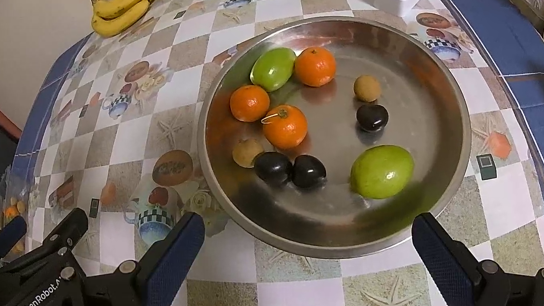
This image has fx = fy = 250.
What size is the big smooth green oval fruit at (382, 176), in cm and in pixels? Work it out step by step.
True size ≈ 3.8 cm
Edges: (382, 145), (382, 198)
Apparent size = 198 - 145 = 53 px
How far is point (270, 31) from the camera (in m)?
0.239
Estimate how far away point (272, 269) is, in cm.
17.0
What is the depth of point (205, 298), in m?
0.161
